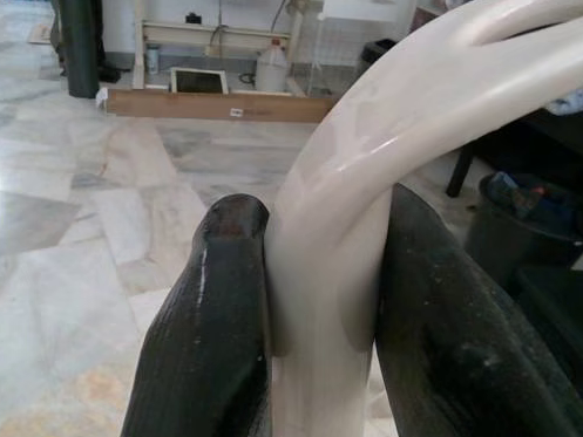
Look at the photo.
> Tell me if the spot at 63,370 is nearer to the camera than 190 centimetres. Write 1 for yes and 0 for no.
1
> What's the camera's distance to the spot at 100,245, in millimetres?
1163 millimetres
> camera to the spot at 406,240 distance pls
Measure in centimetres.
7.4 centimetres
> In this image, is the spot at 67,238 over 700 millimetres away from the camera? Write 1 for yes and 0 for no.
1
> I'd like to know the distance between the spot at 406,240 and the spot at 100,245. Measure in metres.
1.200 metres
